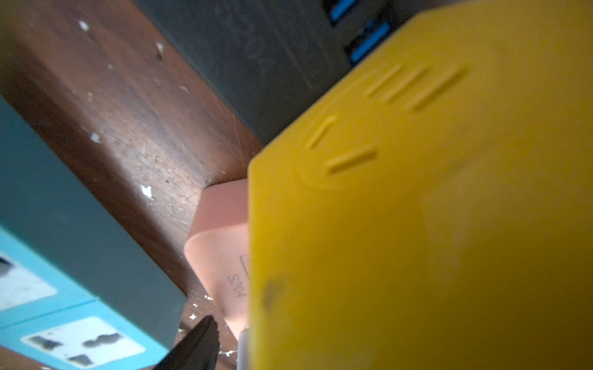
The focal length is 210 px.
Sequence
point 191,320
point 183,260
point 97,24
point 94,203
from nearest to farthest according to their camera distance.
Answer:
point 97,24, point 94,203, point 183,260, point 191,320

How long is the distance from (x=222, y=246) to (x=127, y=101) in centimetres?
5.7

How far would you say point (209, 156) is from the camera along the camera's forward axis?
8.6cm

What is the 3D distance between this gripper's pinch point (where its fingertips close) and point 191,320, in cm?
10.1

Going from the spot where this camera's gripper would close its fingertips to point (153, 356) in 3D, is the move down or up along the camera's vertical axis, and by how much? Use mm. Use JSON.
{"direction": "down", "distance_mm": 30}

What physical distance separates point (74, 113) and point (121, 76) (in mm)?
21

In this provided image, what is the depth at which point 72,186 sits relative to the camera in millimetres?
80

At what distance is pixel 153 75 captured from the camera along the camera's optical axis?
68mm

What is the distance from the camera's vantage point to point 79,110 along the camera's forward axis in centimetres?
7.0

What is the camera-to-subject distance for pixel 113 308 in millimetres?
84

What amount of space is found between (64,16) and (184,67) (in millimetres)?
31

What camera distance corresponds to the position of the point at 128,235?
99 mm

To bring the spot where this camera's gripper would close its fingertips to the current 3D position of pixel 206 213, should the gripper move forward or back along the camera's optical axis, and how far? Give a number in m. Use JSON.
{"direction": "back", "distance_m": 0.019}

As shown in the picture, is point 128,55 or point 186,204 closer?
point 128,55

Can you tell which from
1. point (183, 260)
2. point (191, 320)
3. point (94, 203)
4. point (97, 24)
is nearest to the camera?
point (97, 24)

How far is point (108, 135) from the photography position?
0.075m

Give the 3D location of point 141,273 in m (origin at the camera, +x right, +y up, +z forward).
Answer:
(-0.076, -0.039, 0.102)

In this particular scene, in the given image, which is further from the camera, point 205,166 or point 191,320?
point 191,320

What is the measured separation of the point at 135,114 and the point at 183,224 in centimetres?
5.1

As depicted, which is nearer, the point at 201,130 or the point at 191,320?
the point at 201,130

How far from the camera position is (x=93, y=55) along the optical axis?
0.206 ft

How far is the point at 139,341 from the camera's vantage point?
9.6 centimetres

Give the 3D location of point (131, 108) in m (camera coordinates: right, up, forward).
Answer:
(-0.057, 0.026, 0.072)

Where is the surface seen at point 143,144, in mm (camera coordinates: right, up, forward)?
(-58, 15, 79)

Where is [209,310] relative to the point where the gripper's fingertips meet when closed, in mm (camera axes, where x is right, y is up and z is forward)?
(-61, -31, 50)

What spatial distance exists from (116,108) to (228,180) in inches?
1.76
